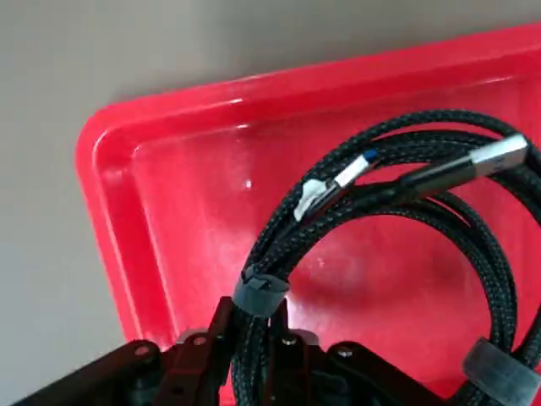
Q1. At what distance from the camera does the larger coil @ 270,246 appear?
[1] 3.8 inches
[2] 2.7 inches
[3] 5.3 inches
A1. [3]

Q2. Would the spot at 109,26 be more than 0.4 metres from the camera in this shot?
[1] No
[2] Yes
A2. [1]

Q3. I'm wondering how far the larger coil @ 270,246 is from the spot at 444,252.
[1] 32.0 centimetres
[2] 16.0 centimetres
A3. [2]

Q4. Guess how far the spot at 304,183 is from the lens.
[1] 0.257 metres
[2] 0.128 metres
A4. [2]

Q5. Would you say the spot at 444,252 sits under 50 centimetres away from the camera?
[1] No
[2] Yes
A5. [2]

